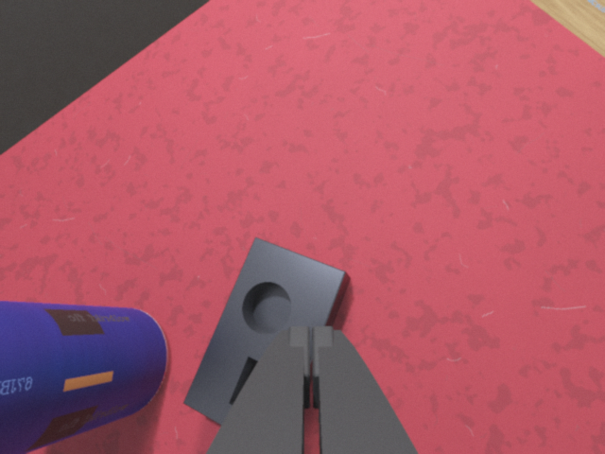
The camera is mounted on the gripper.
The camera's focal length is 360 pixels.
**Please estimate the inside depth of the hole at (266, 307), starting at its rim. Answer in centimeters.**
1.3

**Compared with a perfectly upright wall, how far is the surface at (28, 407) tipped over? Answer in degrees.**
0

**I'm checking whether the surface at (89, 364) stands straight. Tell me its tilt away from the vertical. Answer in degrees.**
0

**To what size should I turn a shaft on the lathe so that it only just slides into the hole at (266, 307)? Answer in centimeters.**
2.2

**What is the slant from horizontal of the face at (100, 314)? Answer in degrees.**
90

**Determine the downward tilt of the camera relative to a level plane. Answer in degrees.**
71

